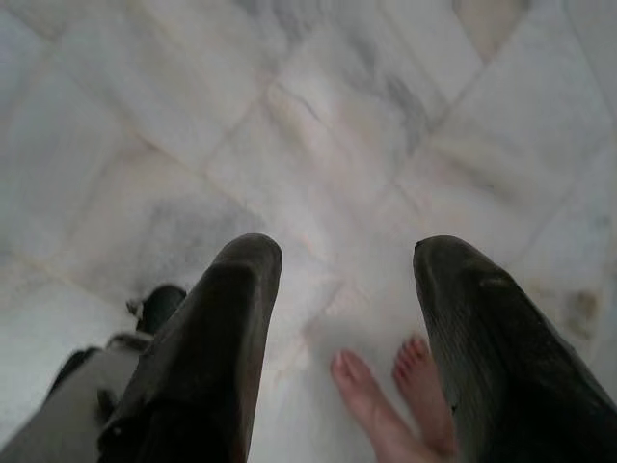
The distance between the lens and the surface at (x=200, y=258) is 0.628m.
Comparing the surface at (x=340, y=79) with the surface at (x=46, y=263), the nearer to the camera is the surface at (x=46, y=263).
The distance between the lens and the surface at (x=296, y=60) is 0.644m.
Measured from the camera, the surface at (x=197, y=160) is 0.616m away.
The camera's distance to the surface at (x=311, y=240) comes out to 0.675m.
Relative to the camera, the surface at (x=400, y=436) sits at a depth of 0.592m.
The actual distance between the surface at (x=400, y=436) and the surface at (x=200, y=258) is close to 0.424m.
